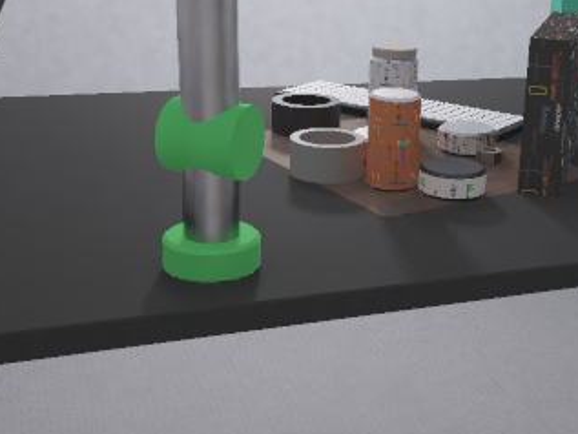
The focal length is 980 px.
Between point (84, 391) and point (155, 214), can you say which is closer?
point (155, 214)

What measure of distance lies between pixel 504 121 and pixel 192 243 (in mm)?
731

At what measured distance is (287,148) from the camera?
4.662 ft

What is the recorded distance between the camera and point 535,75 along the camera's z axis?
1.189 metres

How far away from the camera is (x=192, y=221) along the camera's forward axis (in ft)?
3.172

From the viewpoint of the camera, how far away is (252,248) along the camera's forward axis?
97.3 cm

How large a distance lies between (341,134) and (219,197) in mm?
409

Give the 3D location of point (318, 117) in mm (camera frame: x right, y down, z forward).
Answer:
(43, -148, 1465)

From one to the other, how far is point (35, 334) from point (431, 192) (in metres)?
0.530

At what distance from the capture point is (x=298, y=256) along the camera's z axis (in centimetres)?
103.2

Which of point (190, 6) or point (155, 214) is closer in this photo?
point (190, 6)

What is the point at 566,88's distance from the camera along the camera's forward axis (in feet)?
3.871

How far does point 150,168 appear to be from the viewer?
1.320 meters

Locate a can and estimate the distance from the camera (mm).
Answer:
[465,137], 1381 mm

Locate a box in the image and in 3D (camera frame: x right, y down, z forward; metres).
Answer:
(553, 103), at (0.328, -0.141, 1.191)

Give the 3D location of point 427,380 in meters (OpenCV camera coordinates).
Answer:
(0.363, 0.427, 2.580)

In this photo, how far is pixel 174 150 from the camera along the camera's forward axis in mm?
941
